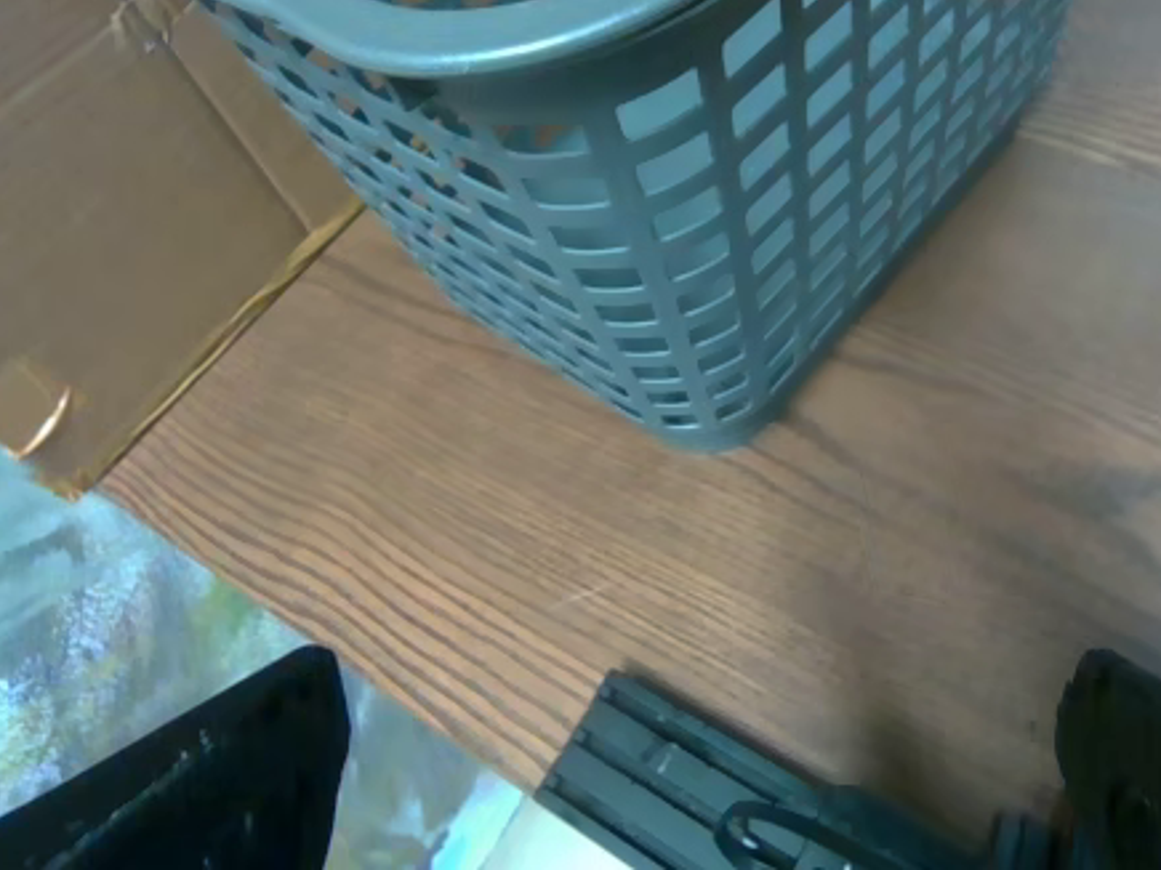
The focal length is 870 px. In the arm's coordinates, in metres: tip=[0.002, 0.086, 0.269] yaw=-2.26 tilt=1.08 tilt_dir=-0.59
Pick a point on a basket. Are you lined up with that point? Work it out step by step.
Basket: pixel (656, 110)
Spot straight below the gripper: below the picture
Offset right in the picture ~ -0.019 m
Offset up in the picture ~ 0.169 m
Picture right, in the arm's axes = (cos(yaw), sin(yaw)) = (cos(-2.26), sin(-2.26)) = (-0.636, -0.772)
Picture up, in the arm's axes = (-sin(yaw), cos(yaw)) = (0.772, -0.636)
Move = offset right * picture right + offset up * picture up = -0.019 * (-0.636, -0.772) + 0.169 * (0.772, -0.636) = (0.143, -0.093) m
Target = tip + move = (0.002, 0.086) + (0.143, -0.093) = (0.145, -0.007) m
Length of the move = sqrt(0.143**2 + (-0.093)**2) = 0.171 m
Lined up (within 0.02 m)? 0.171 >= 0.02, so no
